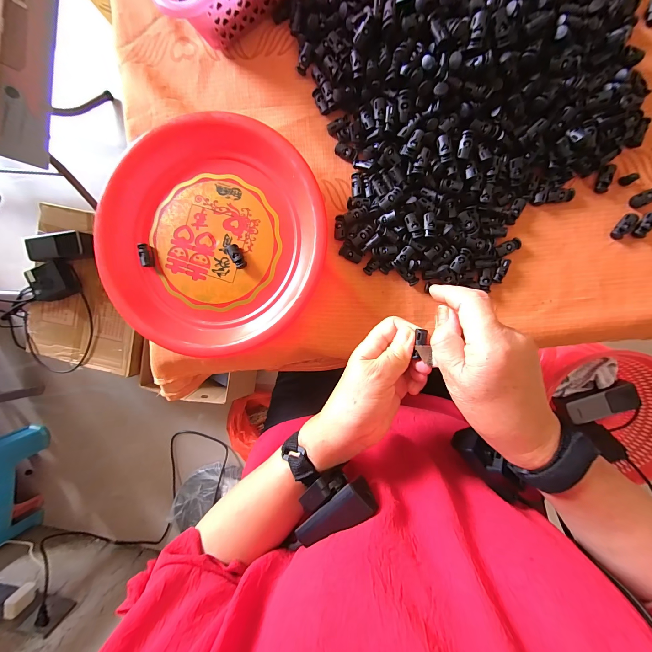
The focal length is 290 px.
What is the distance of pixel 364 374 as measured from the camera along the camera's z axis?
24.6cm

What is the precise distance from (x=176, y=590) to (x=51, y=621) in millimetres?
926

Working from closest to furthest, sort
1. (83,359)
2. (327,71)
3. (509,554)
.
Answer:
(509,554)
(327,71)
(83,359)

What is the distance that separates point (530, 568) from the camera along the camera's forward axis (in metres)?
0.19

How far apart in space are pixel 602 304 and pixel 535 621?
0.31 m

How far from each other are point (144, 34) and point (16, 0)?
0.970 feet

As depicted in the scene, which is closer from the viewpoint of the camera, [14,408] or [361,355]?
[361,355]

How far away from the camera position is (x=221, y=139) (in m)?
0.31

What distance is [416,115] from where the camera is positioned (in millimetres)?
293

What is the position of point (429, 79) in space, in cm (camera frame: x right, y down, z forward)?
(10.1, -24.0, 27.8)

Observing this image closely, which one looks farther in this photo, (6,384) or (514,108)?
(6,384)

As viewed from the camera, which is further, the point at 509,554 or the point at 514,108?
the point at 514,108

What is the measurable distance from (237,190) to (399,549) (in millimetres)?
376

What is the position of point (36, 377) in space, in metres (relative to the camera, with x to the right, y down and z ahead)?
(-0.973, 0.173, 0.960)

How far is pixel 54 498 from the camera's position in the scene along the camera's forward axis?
0.96 m

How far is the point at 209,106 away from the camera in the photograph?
341 millimetres

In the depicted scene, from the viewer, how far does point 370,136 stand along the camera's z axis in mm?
313

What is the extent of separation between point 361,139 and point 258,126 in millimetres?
113

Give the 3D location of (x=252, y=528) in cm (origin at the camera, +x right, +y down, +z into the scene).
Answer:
(-6.8, 18.7, 26.3)

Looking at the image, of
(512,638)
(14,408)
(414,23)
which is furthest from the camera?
(14,408)

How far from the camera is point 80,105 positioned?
2.483ft

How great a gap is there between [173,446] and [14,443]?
460 millimetres

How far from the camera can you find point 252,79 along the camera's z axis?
33.8 centimetres
